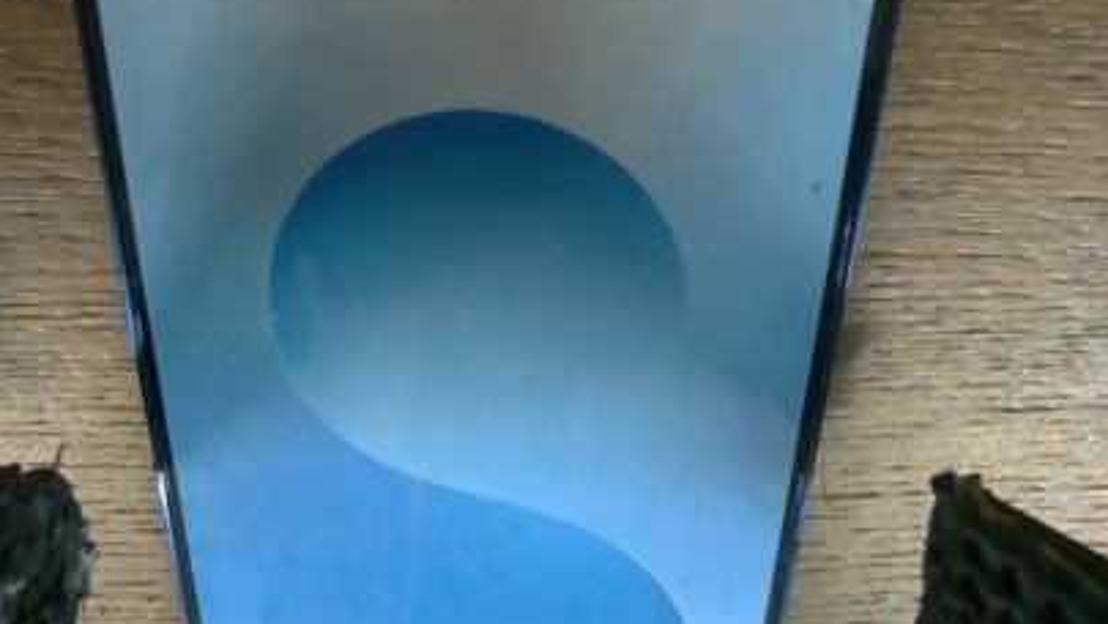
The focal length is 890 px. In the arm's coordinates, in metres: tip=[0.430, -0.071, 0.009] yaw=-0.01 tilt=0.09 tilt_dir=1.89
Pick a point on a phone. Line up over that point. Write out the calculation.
Phone: pixel (485, 20)
Spot straight below the gripper: (515, 482)
Offset right in the picture ≈ -0.004 m
Offset up in the picture ≈ 0.053 m
Picture right, in the arm's axes = (cos(yaw), sin(yaw)) = (cos(-0.01), sin(-0.01)) = (1.000, -0.010)
Picture up, in the arm's axes = (-sin(yaw), cos(yaw)) = (0.010, 1.000)
Move = offset right * picture right + offset up * picture up = -0.004 * (1.000, -0.010) + 0.053 * (0.010, 1.000) = (-0.003, 0.053) m
Goal = tip + move = (0.430, -0.071) + (-0.003, 0.053) = (0.427, -0.018) m
Length of the move = sqrt((-0.003)^2 + 0.053^2) = 0.053 m
Lined up before the move (within 0.02 m)? 0.053 >= 0.02, so no
